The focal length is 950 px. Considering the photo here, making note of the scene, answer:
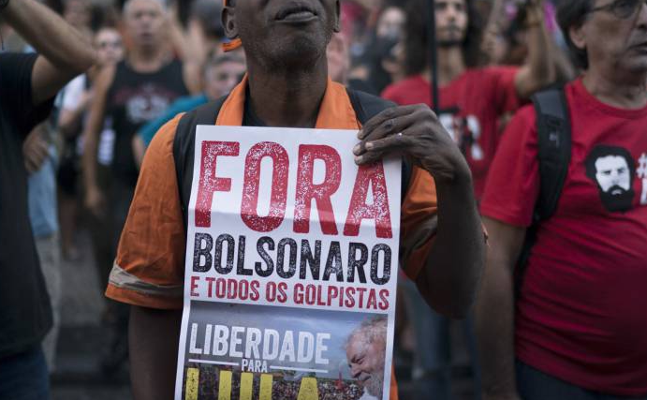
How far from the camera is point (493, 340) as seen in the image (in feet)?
9.70

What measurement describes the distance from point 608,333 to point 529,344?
0.81ft

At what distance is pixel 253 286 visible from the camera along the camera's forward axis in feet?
6.79

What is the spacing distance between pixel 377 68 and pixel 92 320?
3.01m

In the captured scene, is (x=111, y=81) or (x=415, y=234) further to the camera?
(x=111, y=81)

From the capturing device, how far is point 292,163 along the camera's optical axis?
2.10 metres

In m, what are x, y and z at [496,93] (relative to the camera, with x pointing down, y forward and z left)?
(-0.57, 5.15, -0.93)

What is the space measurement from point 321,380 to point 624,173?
1358mm

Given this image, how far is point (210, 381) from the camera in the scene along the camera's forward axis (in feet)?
6.73

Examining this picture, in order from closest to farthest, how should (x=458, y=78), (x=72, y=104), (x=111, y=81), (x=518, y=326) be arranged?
(x=518, y=326) < (x=458, y=78) < (x=111, y=81) < (x=72, y=104)

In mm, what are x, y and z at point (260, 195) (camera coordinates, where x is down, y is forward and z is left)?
(-10, 2095, 139)

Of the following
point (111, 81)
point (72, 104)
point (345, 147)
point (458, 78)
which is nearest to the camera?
point (345, 147)

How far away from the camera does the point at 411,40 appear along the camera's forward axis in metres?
5.27

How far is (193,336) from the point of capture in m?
2.06

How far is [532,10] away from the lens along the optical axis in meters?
4.91

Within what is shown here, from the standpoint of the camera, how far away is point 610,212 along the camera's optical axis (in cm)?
290

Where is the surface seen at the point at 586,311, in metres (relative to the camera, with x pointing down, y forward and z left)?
(0.34, 2.89, -0.79)

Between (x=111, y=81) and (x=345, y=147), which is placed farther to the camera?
(x=111, y=81)

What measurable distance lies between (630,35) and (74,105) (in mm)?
5492

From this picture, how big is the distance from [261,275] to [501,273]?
111cm

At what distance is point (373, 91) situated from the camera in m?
5.33

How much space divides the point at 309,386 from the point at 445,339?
3.03m

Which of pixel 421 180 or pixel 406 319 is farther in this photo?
pixel 406 319
